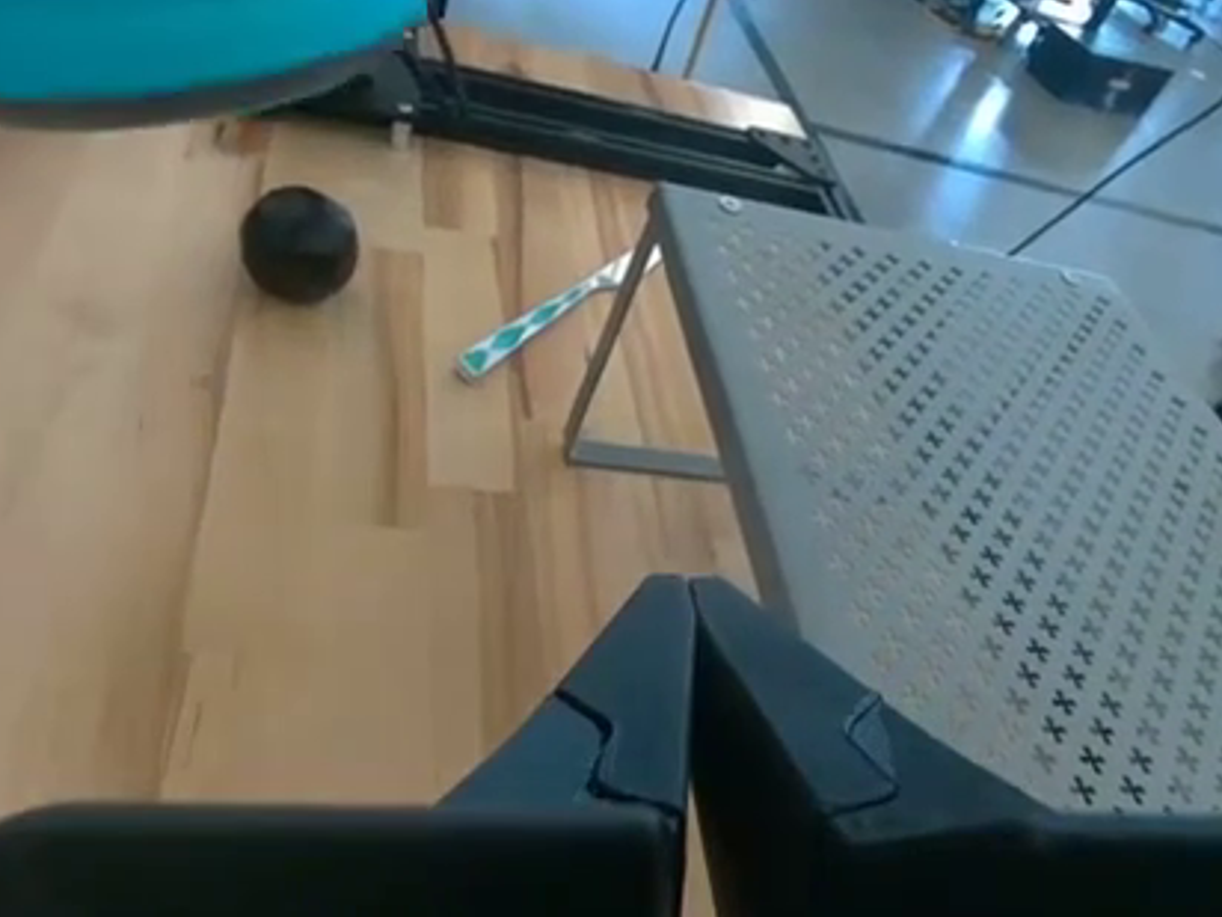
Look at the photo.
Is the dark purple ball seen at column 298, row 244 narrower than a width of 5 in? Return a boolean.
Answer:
True
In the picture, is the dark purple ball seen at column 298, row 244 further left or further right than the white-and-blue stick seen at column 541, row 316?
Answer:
left
